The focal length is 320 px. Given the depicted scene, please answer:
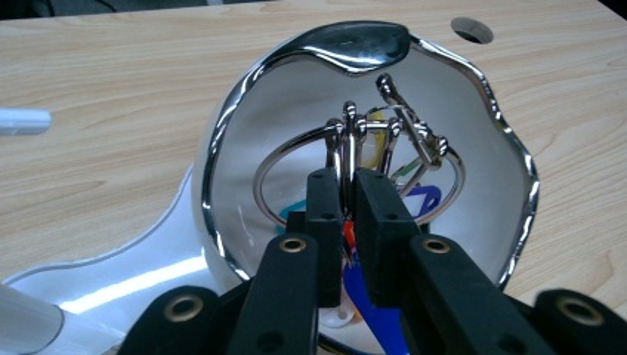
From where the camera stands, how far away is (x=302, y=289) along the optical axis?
0.057 meters

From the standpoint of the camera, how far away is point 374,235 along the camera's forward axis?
3.06 inches

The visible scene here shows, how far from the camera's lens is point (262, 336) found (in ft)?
0.158

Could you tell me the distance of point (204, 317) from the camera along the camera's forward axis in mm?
54

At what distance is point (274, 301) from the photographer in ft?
0.179

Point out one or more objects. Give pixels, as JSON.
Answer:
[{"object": "shiny metal bowl", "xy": [510, 148]}, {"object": "metal key ring", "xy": [281, 167]}]

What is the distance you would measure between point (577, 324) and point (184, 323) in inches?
2.56

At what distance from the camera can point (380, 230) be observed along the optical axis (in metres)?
0.075

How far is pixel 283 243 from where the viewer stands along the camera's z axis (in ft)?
0.232

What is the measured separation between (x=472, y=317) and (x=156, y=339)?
0.050 meters

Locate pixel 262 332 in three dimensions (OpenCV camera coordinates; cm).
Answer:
(-0.8, 2.4, 4.8)

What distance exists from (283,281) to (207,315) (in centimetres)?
1.4

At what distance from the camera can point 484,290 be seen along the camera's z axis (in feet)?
0.185

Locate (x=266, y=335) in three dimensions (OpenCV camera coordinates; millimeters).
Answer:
(-7, 24, 48)
